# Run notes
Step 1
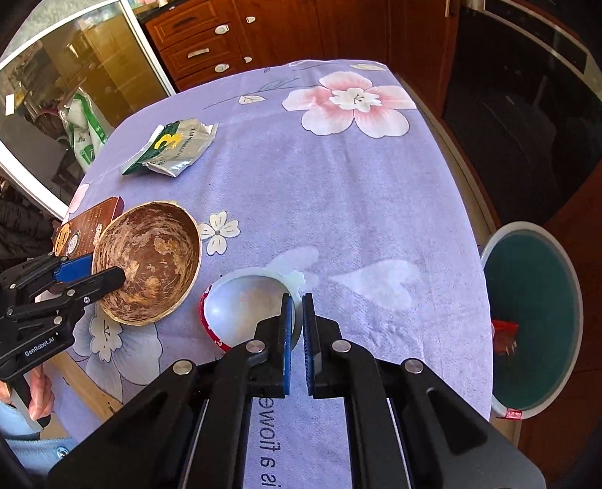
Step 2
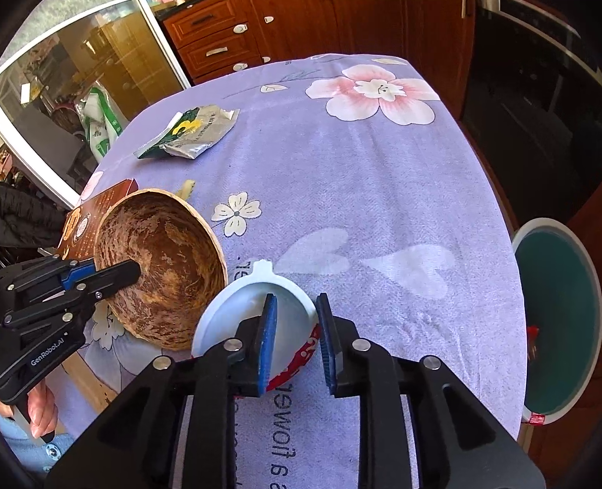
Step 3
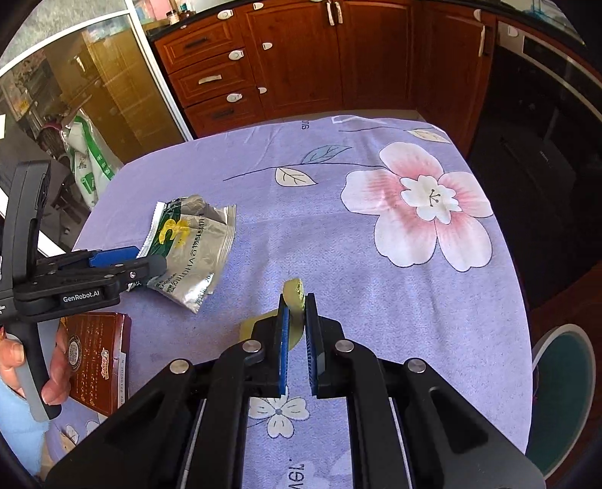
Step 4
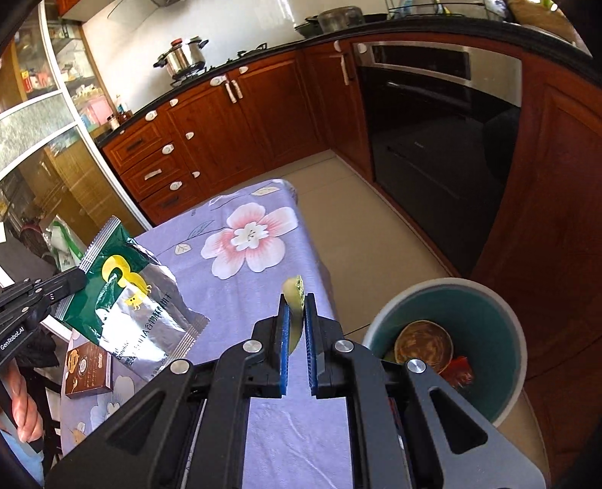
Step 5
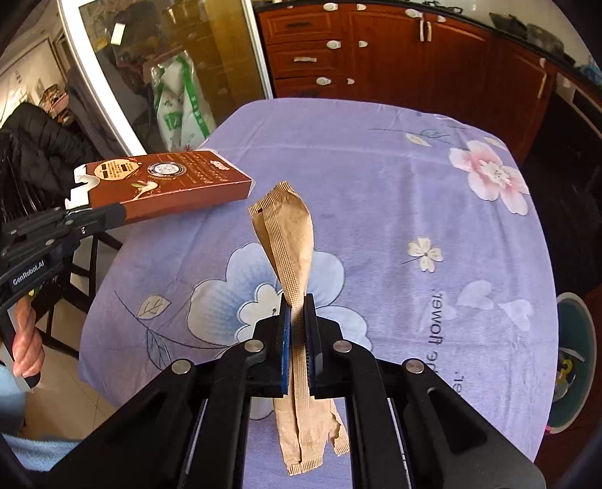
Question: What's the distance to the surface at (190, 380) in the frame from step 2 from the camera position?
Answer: 6.2 cm

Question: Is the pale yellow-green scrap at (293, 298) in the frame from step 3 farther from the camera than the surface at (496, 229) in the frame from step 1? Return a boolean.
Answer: false

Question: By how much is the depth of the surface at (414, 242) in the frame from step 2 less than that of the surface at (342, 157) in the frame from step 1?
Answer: 6.3 cm

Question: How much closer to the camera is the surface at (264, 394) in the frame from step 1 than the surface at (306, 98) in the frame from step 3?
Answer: 92.7 cm

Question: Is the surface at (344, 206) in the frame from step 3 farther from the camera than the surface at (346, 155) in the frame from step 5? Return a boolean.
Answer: false

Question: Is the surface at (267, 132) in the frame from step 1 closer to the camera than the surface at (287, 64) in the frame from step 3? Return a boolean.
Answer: true

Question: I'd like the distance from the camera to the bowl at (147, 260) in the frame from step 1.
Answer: 16.7 cm

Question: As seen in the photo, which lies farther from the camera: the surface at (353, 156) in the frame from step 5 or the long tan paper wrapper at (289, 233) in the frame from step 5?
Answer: the surface at (353, 156) in the frame from step 5

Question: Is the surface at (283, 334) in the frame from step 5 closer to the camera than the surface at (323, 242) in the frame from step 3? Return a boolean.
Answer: true

